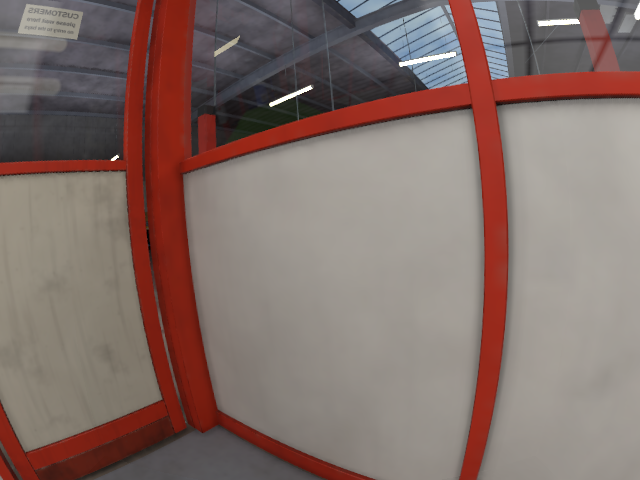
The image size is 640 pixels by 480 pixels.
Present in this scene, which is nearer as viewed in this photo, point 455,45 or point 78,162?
point 78,162

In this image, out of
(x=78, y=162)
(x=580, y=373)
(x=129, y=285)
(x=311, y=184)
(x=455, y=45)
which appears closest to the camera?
(x=580, y=373)

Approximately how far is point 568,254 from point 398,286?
1.257 ft

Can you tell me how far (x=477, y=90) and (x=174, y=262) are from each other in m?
1.128

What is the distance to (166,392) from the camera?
1.136 m

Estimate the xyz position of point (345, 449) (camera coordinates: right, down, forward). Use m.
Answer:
(0.081, 0.664, 0.859)

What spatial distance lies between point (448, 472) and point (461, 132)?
865 millimetres

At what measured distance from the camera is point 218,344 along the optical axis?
1.160 m

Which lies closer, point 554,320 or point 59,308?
point 554,320

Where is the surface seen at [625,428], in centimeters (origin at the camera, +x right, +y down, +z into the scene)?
(69.7, 43.0, 39.1)

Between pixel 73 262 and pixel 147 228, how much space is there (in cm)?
1198.5

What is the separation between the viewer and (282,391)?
0.982 metres

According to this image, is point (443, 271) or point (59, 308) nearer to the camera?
point (443, 271)

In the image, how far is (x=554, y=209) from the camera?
495mm

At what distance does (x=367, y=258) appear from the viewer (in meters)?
0.748

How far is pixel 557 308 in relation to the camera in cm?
50.5

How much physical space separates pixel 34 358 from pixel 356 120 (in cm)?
124.8

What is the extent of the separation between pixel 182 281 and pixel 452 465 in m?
1.121

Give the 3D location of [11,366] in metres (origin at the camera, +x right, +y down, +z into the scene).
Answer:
(-1.018, 0.417, 0.638)

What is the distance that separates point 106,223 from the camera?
38.73 inches

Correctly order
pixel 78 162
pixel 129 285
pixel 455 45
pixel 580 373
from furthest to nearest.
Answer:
pixel 455 45
pixel 129 285
pixel 78 162
pixel 580 373

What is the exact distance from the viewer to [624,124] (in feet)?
1.247

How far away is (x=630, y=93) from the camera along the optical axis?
0.349 m
